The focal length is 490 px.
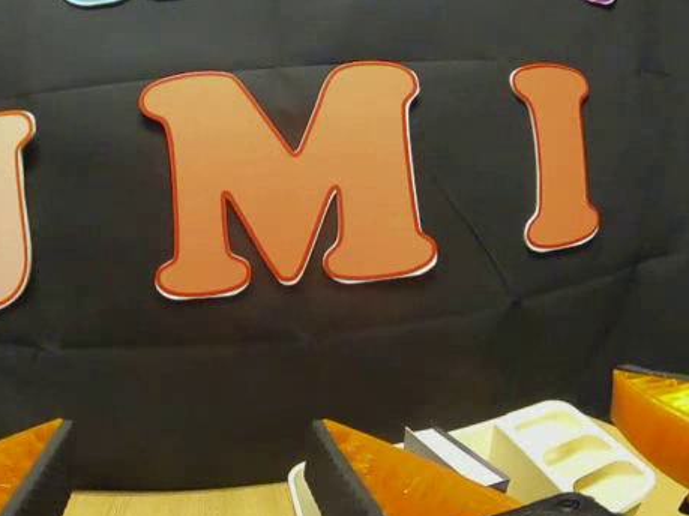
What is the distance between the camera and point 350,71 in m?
0.58

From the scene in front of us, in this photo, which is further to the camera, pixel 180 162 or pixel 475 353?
pixel 475 353

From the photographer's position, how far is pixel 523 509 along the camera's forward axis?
88mm

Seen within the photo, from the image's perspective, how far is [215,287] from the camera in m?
0.57

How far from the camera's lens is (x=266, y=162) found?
22.39 inches

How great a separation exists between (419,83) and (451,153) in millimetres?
114

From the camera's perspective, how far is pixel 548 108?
61.4cm

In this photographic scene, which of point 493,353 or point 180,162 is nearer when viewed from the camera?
point 180,162

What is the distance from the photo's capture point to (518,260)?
655 mm

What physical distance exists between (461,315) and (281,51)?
474mm

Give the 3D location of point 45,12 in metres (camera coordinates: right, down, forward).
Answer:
(-0.388, -0.391, 0.485)

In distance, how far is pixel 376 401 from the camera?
0.68 m

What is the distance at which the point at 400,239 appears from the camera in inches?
24.45

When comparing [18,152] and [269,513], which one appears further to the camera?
[269,513]

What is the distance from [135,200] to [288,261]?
0.21 meters

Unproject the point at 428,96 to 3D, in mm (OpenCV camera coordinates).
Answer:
(126, -237, 613)

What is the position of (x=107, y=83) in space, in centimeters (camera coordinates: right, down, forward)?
(-28.9, -25.4, 51.4)

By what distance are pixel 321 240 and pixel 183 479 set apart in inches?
18.22

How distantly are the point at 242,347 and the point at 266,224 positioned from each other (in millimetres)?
183

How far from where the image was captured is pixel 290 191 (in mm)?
579

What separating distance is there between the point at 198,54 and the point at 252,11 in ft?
0.35
